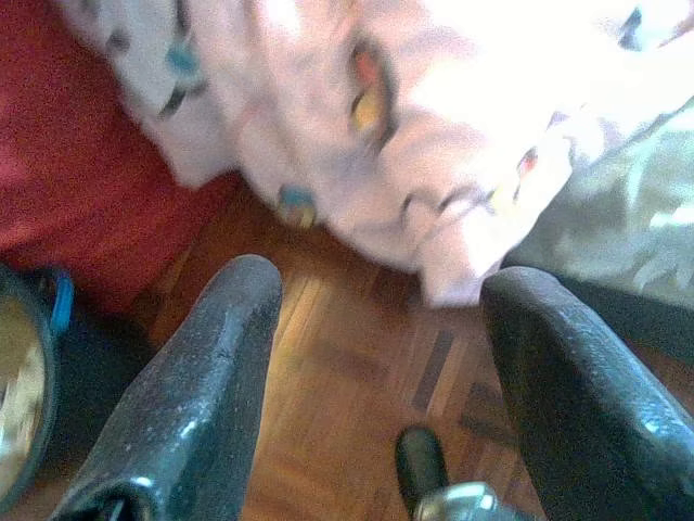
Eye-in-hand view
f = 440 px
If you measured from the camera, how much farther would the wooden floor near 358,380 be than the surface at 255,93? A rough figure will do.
~33 cm

